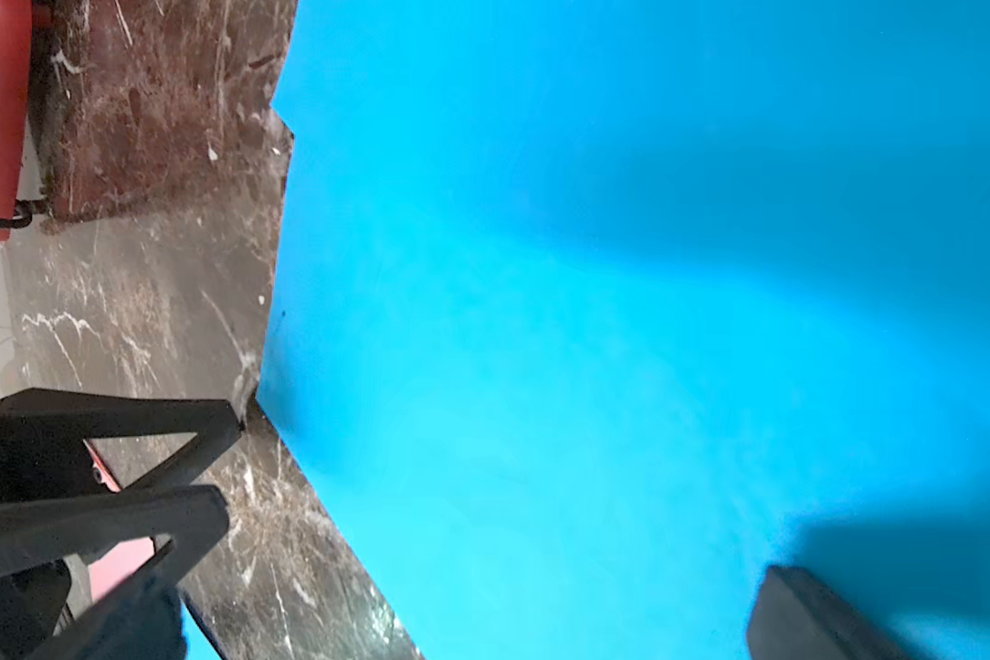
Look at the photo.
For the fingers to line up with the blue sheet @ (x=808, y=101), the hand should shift 4.7 centimeters right.
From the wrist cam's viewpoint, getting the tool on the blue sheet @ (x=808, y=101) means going up.
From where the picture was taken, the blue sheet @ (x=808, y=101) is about 8.6 centimeters away.
